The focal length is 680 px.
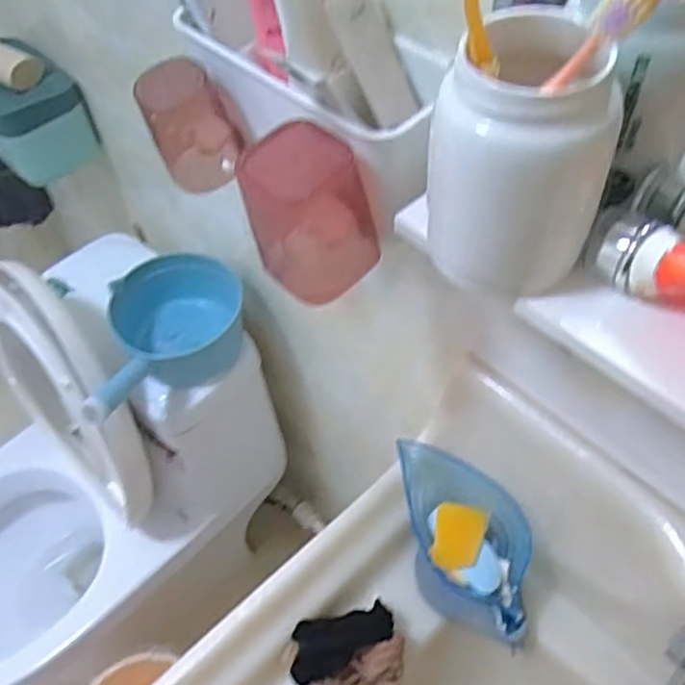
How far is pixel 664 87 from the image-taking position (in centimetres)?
34.3

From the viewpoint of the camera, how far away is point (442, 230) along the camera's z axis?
1.213ft

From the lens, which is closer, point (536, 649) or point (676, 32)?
point (676, 32)

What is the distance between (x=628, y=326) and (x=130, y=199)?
3.239 ft

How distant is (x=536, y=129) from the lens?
0.970 feet

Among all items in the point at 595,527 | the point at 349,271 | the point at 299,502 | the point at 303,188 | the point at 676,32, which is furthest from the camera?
the point at 299,502

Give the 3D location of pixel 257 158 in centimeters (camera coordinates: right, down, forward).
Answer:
(-5.1, -11.0, 40.5)

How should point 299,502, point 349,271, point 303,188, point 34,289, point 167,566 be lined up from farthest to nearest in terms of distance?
1. point 299,502
2. point 167,566
3. point 34,289
4. point 349,271
5. point 303,188

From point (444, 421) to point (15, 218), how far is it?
1474mm

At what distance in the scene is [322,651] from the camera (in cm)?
56.3

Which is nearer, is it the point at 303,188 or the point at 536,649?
the point at 303,188

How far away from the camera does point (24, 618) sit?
1314 mm

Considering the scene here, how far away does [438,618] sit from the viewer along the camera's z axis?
60.1 centimetres

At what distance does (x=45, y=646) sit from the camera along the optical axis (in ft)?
3.459

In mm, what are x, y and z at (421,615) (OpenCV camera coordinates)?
(71, 243, 603)

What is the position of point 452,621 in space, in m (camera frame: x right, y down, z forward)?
(0.098, 0.248, 0.600)

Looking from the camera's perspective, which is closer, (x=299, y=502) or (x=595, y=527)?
(x=595, y=527)

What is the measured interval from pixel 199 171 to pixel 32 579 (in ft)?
3.660

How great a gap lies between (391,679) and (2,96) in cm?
95.7

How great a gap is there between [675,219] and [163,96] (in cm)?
34.8

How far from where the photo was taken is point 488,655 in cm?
60.7

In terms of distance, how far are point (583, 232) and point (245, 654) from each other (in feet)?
1.423

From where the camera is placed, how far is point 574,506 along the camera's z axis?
21.94 inches
